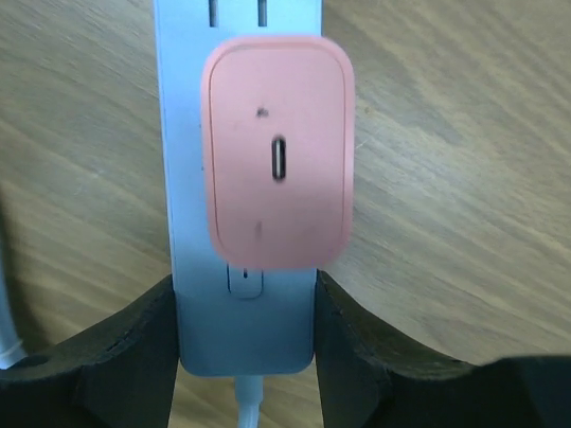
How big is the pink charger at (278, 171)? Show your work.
Physical size ≈ 5.7 cm
Edges: (278, 36), (278, 269)
Size in pixels = 269 - 36 = 233 px
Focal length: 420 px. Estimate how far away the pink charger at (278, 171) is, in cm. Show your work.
Distance = focal length × physical size / size in pixels = 420 × 5.7 / 233 = 10.3 cm
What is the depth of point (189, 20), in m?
0.107
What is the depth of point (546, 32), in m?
0.144
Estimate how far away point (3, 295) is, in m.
0.147
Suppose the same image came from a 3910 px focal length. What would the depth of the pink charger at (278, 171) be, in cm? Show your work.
Distance = focal length × physical size / size in pixels = 3910 × 5.7 / 233 = 95.7 cm
